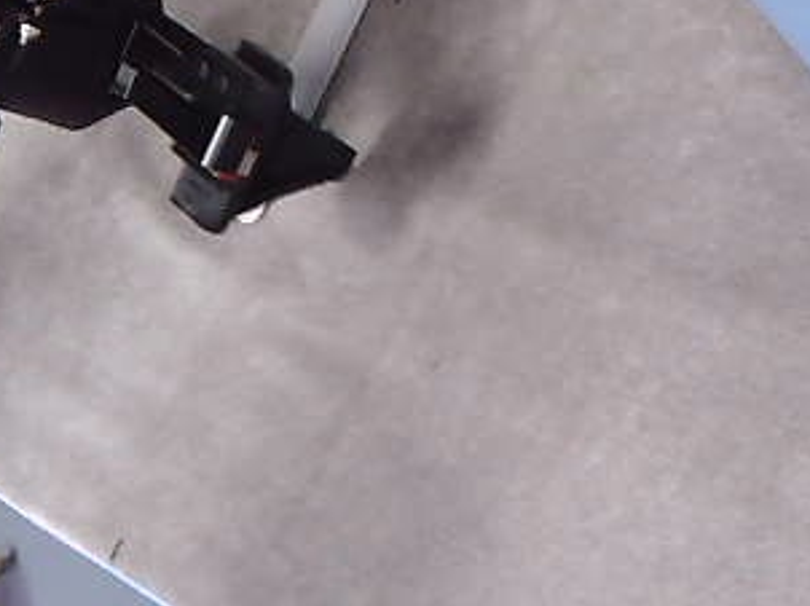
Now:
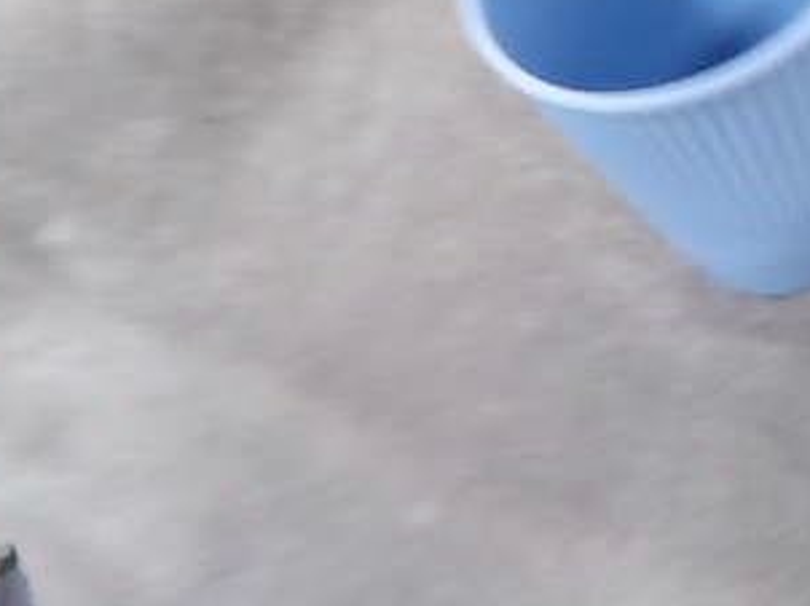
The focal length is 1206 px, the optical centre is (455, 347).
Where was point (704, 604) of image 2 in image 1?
out of view
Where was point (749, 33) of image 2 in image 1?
out of view
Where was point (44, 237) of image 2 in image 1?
hidden
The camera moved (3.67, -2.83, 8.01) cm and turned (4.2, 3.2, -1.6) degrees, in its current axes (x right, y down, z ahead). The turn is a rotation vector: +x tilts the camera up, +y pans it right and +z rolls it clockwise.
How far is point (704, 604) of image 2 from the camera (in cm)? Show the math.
Match in image 1: out of view, so can't triangulate
Depth by eye ≈ 27.6 cm
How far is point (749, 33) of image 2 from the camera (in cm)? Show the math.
Match in image 1: out of view, so can't triangulate
Depth by eye ≈ 29.8 cm
